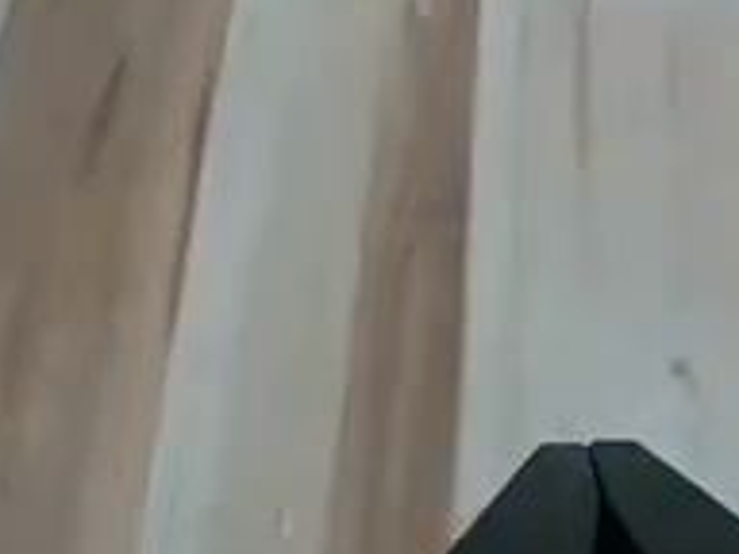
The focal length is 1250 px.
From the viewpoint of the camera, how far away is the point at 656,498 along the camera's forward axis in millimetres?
91

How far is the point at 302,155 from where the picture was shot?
0.659ft

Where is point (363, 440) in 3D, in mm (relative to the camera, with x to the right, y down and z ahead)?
(0, 23, 174)

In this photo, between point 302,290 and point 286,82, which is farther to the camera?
point 286,82

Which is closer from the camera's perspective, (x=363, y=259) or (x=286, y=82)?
(x=363, y=259)

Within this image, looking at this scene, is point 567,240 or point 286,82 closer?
point 567,240

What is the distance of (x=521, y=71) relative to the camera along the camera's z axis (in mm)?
199

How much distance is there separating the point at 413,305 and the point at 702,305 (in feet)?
0.136

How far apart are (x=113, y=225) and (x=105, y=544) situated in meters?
0.053

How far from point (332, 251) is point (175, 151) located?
35mm

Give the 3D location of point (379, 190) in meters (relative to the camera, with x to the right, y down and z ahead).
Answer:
(0.002, -0.013, 0.194)

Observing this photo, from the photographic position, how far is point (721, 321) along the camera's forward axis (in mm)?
169

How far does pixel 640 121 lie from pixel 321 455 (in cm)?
7.0

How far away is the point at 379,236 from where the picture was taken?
0.622 ft

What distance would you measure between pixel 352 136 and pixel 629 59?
0.046 m

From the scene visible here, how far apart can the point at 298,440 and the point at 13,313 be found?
0.174 ft

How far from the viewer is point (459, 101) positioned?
0.653ft

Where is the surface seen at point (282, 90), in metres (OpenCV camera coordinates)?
(-0.014, -0.031, 0.209)

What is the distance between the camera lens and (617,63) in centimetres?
19.6

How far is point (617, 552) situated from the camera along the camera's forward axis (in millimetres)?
83

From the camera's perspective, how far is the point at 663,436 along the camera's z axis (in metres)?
0.163
